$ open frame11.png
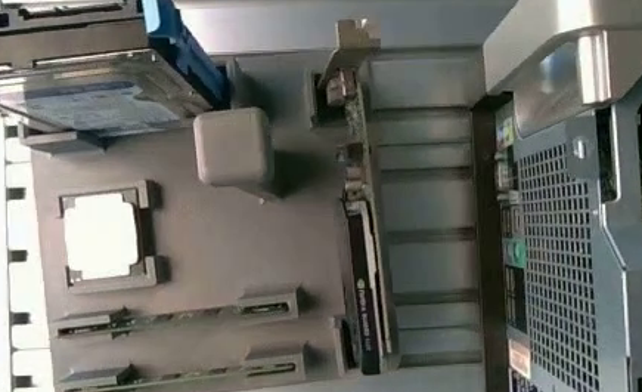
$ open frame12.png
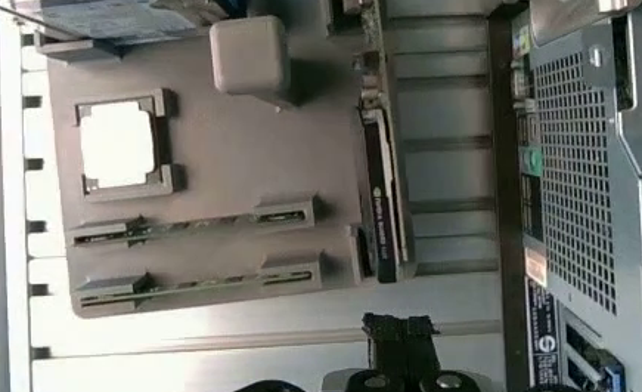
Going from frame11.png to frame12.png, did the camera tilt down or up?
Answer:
Down.
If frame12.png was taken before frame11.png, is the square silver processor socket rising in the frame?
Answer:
No.
